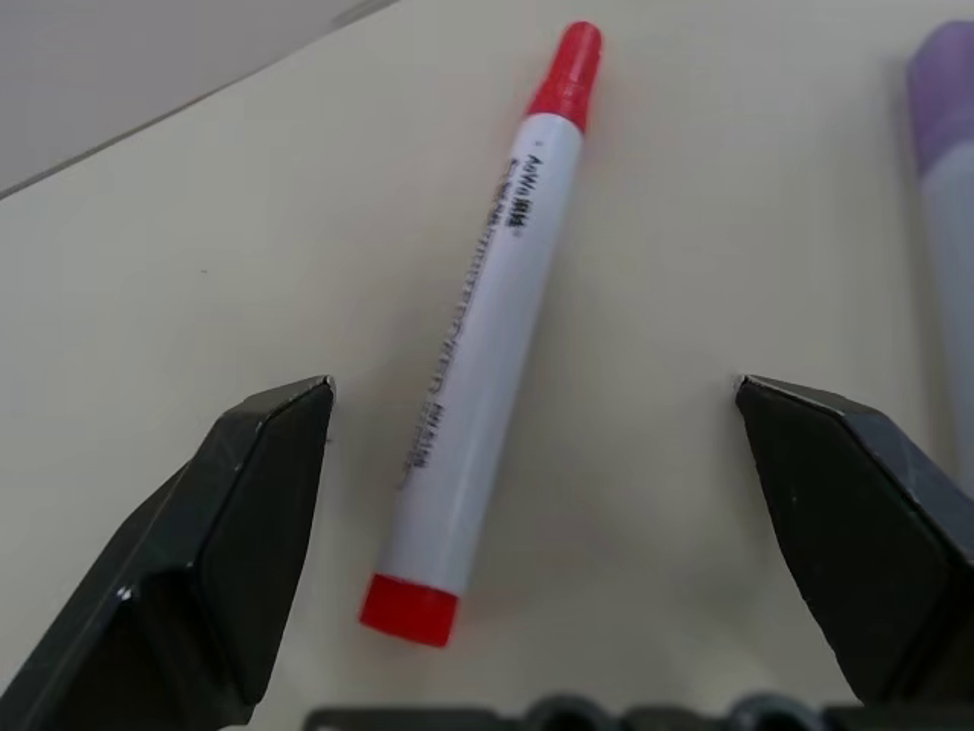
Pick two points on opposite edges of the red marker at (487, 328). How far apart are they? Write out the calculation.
True size: about 1.3 cm
Opposite edges: (456, 319), (530, 341)
Apparent size = sqrt((530 - 456)^2 + (341 - 319)^2) = 77 px
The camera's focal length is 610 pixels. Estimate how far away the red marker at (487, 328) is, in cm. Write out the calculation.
Distance from the camera = focal length * true size / apparent size = 610 * 1.3 / 77 = 10.3 cm
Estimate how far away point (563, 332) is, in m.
0.11
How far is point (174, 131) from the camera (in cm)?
13.4
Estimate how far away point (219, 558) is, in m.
0.06
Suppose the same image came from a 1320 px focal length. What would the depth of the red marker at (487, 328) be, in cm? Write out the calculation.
Distance from the camera = focal length * true size / apparent size = 1320 * 1.3 / 77 = 22.3 cm
